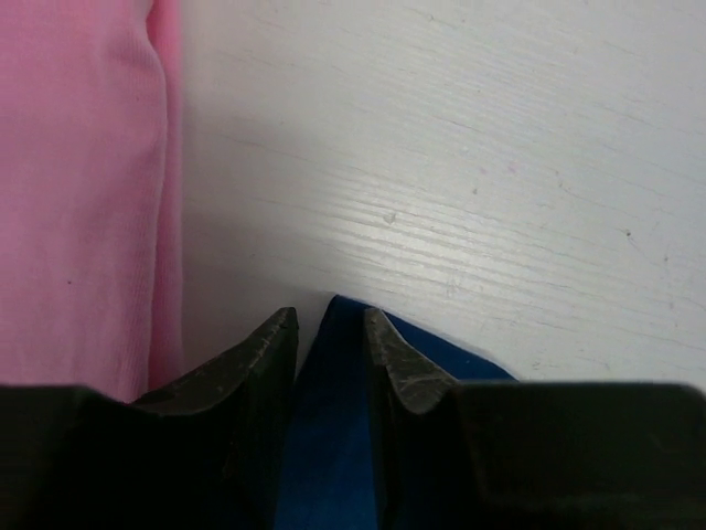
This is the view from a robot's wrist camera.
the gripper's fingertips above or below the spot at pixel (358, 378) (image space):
above
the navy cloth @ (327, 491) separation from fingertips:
6.7 cm
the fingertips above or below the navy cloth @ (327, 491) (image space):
above
